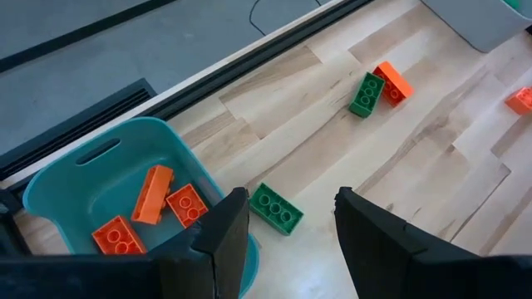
Input: Would a person carrying the orange brick at (397, 90) over to the teal bin at (84, 190) have to move it toward the right or the left side of the photo?
Output: left
Input: Someone wants to drag the small green block at (270, 206) to the orange block at (185, 203). Do they drag it right or left in the picture?
Output: left
Input: As seen in the frame, should the orange block at (185, 203) be carried up or down to reach the orange brick at (397, 90)?
Output: up
